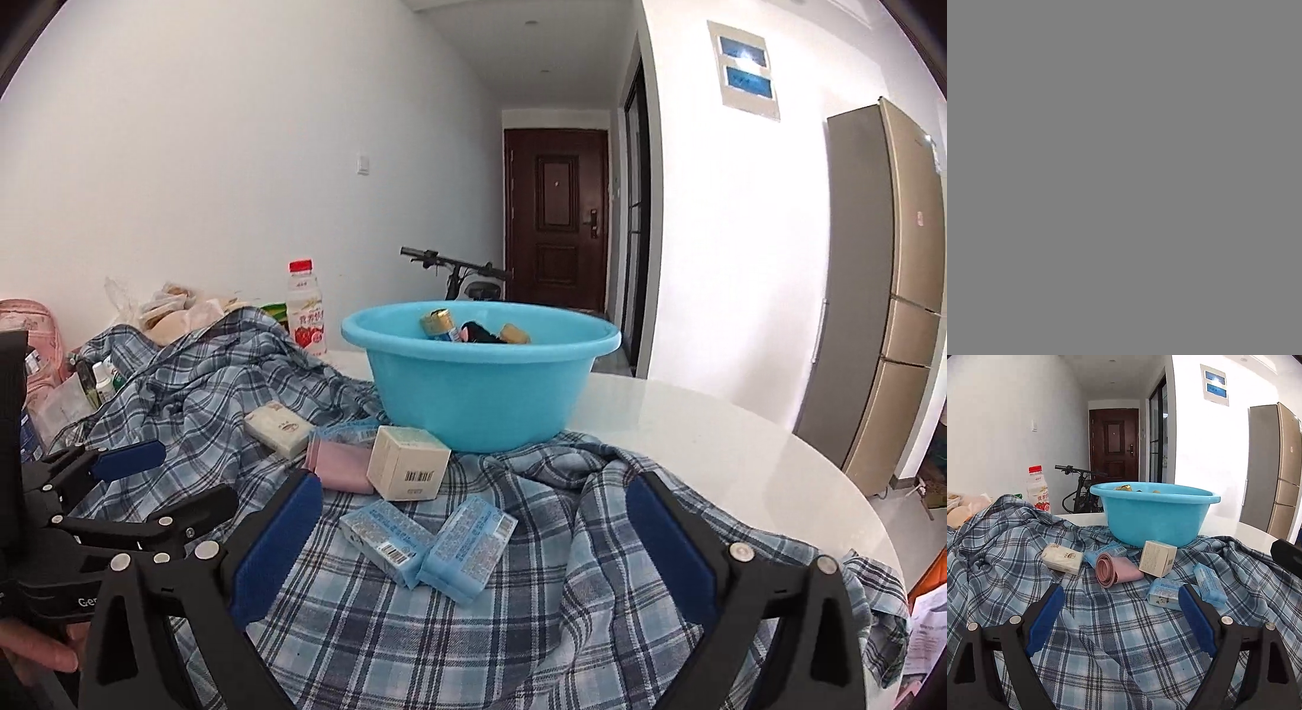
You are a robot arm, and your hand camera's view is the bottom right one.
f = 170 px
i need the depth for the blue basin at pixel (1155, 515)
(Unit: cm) Roughly 28.3 centimeters
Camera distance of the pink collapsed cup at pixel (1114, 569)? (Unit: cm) Roughly 24.3 centimeters
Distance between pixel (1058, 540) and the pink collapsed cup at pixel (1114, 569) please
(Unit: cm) Roughly 18.7 centimeters
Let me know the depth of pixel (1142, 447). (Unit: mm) Roughly 3423 millimeters
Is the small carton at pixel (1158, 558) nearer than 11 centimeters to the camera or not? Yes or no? No
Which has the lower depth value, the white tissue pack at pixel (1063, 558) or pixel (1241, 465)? The white tissue pack at pixel (1063, 558)
